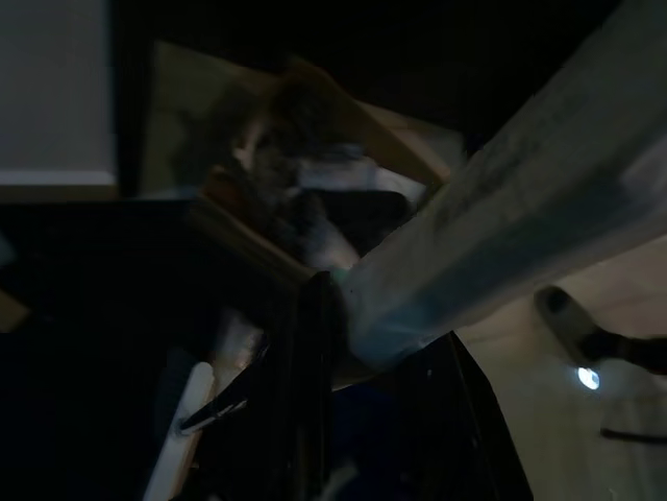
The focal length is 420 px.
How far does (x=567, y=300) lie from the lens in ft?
2.818

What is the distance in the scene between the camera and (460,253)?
62 mm

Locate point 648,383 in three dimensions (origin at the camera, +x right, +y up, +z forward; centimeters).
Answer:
(73.9, -31.2, 97.0)

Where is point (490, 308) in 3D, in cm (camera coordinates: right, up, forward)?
(2.5, -0.9, 6.7)

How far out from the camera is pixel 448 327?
0.070 m

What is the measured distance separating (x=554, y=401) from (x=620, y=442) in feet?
0.678

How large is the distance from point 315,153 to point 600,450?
0.863 metres

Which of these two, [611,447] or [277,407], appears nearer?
[277,407]

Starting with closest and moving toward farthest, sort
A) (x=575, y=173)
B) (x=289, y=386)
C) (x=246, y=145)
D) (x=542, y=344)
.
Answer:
1. (x=575, y=173)
2. (x=289, y=386)
3. (x=246, y=145)
4. (x=542, y=344)

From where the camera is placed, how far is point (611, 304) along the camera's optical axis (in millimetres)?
971

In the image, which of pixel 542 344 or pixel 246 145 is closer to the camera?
pixel 246 145

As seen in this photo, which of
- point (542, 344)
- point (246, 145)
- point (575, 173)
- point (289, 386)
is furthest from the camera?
point (542, 344)

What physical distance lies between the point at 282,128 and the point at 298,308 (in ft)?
1.481

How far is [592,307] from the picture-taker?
3.089ft

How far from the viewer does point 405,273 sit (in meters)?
0.066

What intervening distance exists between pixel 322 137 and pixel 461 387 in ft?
1.601

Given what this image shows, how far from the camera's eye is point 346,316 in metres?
0.082

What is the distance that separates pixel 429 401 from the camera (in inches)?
2.96

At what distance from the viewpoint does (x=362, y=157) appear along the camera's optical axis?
1.812 feet

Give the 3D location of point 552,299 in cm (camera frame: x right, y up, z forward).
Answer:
(45.8, -10.1, 87.0)

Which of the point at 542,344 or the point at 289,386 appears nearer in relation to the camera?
the point at 289,386

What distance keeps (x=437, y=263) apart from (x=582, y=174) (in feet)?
0.074
